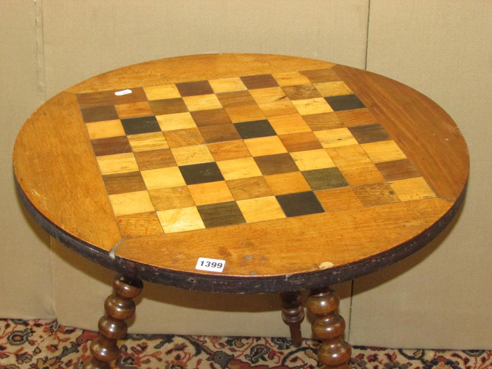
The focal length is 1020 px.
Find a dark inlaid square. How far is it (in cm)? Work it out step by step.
Pixel: (221, 214)
Endpoints: (198, 212), (242, 215)
Size in the image = √((242 - 198)² + (215 - 212)²) = 44 px
True size ≈ 4.6 cm
Distance from the camera = focal length · true size / size in the image = 1020 · 4.6 / 44 = 106.6 cm
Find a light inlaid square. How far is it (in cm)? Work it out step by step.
Pixel: (338, 199)
Endpoints: (316, 196), (361, 202)
Size in the image = √((361 - 316)² + (202 - 196)²) = 45 px
True size ≈ 5.0 cm
Distance from the camera = focal length · true size / size in the image = 1020 · 5.0 / 45 = 113.3 cm
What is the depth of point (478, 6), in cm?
138.2
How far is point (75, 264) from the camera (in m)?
1.541
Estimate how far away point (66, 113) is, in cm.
124.4
